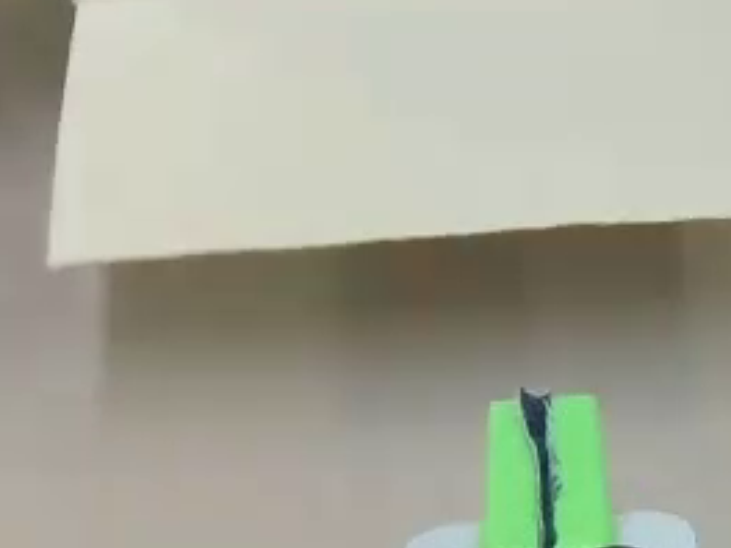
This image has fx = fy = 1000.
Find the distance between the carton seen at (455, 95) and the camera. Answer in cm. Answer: approximately 38.9 cm
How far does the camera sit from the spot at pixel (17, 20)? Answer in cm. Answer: approximately 55.1 cm
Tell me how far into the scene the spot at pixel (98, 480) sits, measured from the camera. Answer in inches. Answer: approximately 17.9 in
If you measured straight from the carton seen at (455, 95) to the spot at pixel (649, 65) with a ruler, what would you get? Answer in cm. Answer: approximately 8.0 cm
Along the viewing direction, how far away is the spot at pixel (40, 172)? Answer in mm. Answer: approximately 514 mm
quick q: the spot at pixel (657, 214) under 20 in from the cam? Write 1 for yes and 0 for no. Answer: 1
